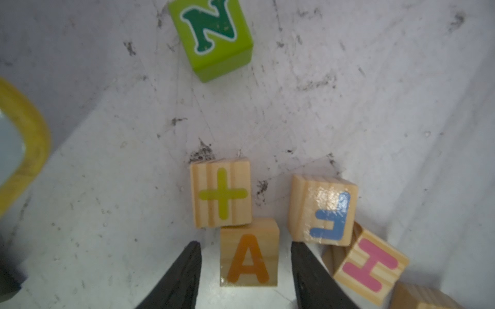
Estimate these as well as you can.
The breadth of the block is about one inch.
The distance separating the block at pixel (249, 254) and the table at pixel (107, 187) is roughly three inches.
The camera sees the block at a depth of three inches.
